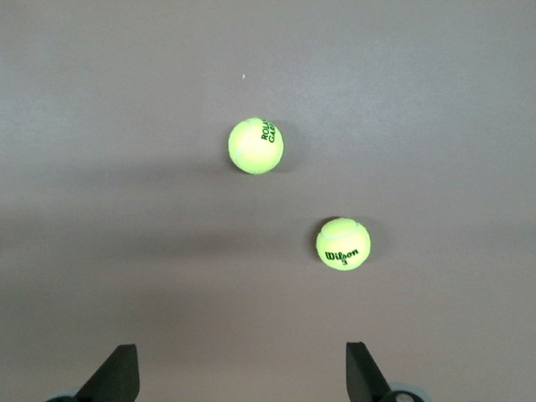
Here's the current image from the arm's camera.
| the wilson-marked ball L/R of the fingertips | right |
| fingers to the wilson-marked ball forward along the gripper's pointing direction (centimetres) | 27 |
